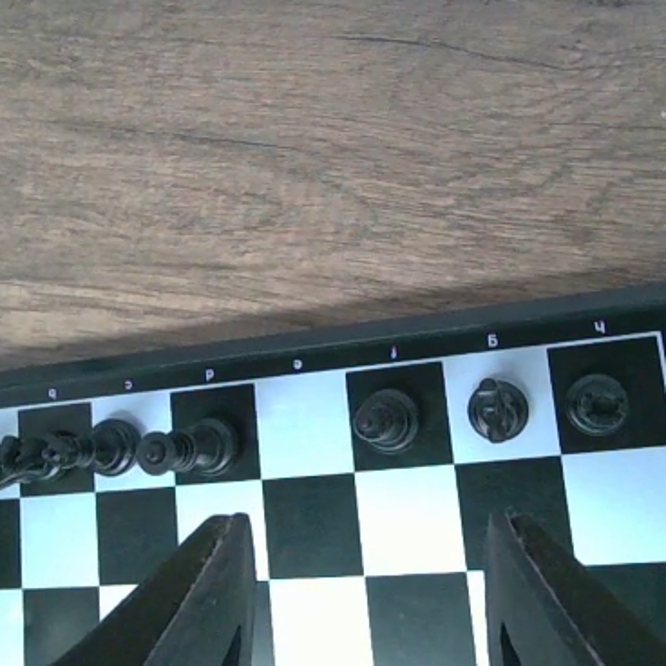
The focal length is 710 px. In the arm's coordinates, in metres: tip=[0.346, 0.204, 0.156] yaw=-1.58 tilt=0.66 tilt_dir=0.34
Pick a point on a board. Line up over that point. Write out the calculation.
Board: at (370, 536)
Where the gripper would land: (473, 487)
Offset right in the image ≈ -0.032 m
Offset up in the image ≈ -0.016 m
Image right, in the arm's axes = (cos(yaw), sin(yaw)) = (cos(-1.58), sin(-1.58)) = (-0.009, -1.000)
Image up, in the arm's axes = (-sin(yaw), cos(yaw)) = (1.000, -0.009)
Move = offset right × image right + offset up × image up = -0.032 × (-0.009, -1.000) + (-0.016) × (1.000, -0.009) = (-0.016, 0.032) m
Target = tip + move = (0.346, 0.204) + (-0.016, 0.032) = (0.330, 0.236) m
Distance to move = √((-0.016)² + 0.032²) = 0.036 m
Lined up before the move (within 0.02 m)? 0.036 ≥ 0.02, so no
